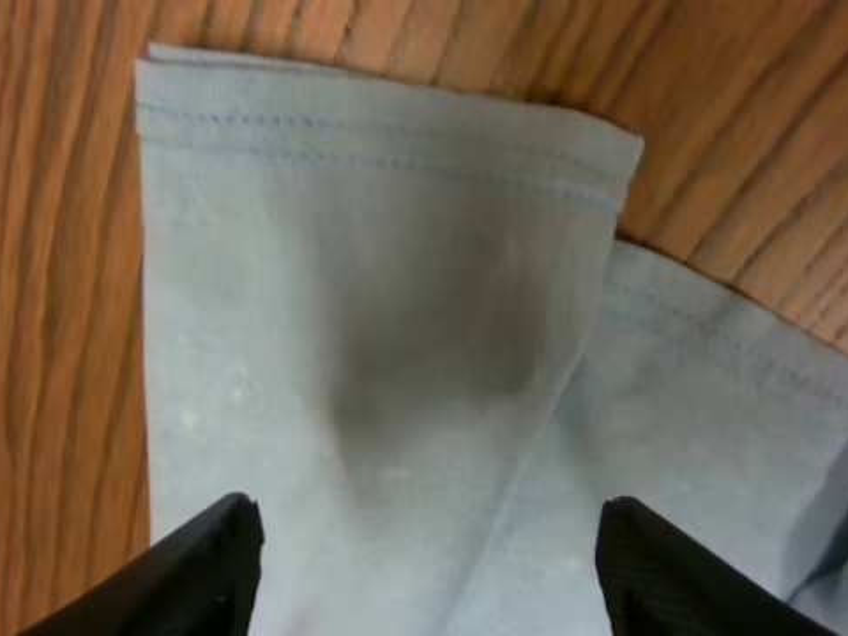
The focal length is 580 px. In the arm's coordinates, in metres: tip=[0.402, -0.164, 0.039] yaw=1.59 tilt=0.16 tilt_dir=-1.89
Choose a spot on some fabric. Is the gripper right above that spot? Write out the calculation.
Fabric: pixel (442, 370)
Going straight down, the gripper lands at: (455, 396)
Error right in the picture ≈ -0.004 m
Error up in the picture ≈ 0.007 m
Picture right, in the arm's axes = (cos(yaw), sin(yaw)) = (cos(1.59), sin(1.59)) = (-0.019, 1.000)
Picture up, in the arm's axes = (-sin(yaw), cos(yaw)) = (-1.000, -0.019)
Move = error right × picture right + error up × picture up = -0.004 × (-0.019, 1.000) + 0.007 × (-1.000, -0.019) = (-0.007, -0.004) m
Goal = tip + move = (0.402, -0.164) + (-0.007, -0.004) = (0.395, -0.168) m
Distance to move = √((-0.007)² + (-0.004)²) = 0.008 m
Lined up (within 0.02 m)? 0.008 < 0.02, so yes
